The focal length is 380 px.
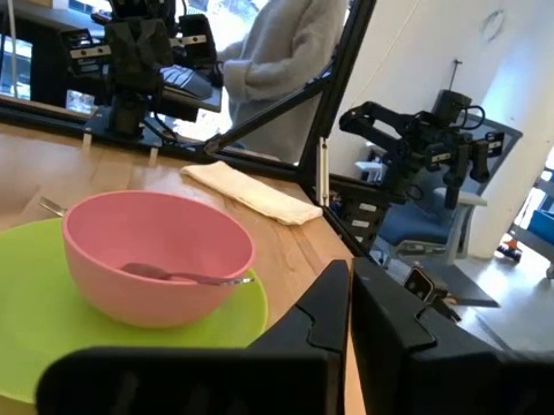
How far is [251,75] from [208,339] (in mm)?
782

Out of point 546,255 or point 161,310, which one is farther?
point 546,255

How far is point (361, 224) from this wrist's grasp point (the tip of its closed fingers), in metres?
0.860

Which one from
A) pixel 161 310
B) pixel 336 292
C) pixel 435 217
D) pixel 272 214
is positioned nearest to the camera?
pixel 336 292

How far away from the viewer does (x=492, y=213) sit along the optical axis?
3.352 metres

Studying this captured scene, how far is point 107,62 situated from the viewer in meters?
0.531

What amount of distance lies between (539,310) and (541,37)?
2.267 metres

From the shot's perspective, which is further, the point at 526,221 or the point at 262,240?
the point at 526,221

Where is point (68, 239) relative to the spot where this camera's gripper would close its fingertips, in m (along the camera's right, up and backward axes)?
(-0.163, -0.002, -0.163)

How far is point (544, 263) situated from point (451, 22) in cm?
257.3

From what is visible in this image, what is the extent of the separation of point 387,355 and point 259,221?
0.526 meters

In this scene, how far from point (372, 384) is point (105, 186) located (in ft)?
1.789

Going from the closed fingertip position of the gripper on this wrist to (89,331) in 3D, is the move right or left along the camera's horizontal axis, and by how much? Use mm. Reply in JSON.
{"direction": "left", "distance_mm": 164}

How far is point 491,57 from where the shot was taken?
3125 millimetres

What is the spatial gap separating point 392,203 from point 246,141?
0.405 metres

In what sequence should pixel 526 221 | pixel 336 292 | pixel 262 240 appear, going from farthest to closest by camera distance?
pixel 526 221 > pixel 262 240 > pixel 336 292

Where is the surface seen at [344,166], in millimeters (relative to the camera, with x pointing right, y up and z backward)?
(565, 339, -3071)

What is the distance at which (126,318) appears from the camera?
284 mm

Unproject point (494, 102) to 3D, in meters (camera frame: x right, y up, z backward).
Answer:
(1.982, 0.965, -3.216)

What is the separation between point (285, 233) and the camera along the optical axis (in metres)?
0.579

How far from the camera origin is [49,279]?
0.338m

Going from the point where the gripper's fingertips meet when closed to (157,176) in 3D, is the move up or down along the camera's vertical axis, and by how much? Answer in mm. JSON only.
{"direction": "up", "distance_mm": 70}

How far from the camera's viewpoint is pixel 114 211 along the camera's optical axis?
0.359m

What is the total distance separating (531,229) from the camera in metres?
3.513

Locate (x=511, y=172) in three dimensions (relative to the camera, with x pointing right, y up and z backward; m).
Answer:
(2.151, 0.324, -3.211)

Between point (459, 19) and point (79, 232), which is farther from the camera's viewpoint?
point (459, 19)

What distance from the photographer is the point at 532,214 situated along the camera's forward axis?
11.509 feet
